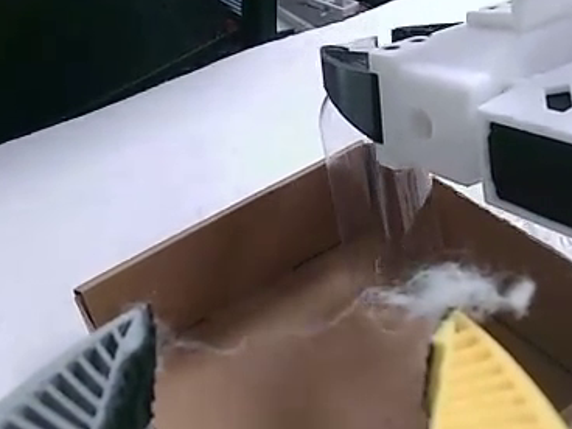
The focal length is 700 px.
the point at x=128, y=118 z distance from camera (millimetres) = 465
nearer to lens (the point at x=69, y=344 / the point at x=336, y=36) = point at x=69, y=344
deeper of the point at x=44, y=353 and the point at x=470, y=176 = point at x=44, y=353
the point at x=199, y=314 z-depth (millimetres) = 321
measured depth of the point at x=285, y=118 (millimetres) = 442
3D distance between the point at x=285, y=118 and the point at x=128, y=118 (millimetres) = 108
